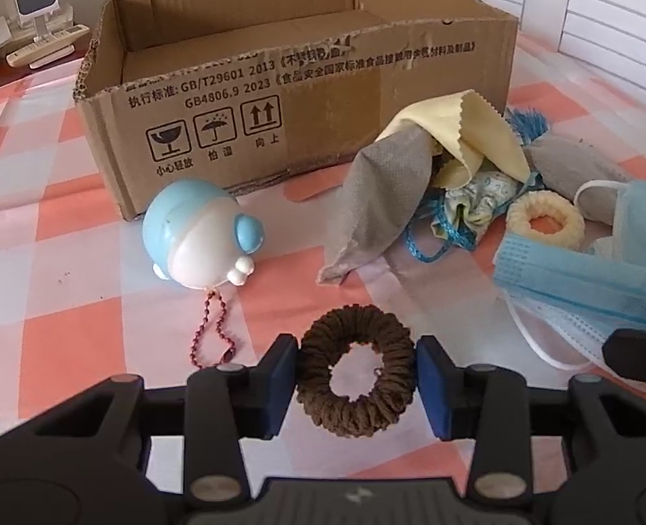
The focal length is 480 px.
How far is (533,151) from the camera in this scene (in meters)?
0.250

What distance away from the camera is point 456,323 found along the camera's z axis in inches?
7.69

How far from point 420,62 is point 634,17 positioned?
300mm

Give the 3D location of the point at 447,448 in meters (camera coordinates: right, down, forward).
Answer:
(0.042, 0.066, 0.157)

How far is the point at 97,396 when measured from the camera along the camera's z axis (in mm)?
88

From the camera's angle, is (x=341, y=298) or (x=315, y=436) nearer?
(x=315, y=436)

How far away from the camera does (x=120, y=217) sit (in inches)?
9.89

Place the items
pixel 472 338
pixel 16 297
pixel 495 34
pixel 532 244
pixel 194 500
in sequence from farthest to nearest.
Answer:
1. pixel 495 34
2. pixel 16 297
3. pixel 472 338
4. pixel 532 244
5. pixel 194 500

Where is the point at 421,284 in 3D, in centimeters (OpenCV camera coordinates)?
(4.3, 1.0, 21.2)

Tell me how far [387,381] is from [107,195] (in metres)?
0.204

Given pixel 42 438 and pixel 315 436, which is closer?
pixel 42 438

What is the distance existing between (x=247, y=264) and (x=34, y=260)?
13.0cm

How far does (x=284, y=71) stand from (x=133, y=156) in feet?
0.276

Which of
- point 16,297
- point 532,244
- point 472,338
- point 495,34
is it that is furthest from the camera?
point 495,34

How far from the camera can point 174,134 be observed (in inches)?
8.67

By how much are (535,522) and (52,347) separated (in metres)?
0.206

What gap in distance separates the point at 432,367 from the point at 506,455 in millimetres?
54

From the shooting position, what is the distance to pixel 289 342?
144 millimetres

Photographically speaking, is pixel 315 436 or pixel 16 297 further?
pixel 16 297

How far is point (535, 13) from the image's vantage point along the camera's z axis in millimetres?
432

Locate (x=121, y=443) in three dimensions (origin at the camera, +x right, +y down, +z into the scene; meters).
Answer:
(-0.034, 0.031, 0.073)

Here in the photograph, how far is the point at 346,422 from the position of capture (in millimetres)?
141

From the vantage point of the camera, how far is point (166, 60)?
0.374m
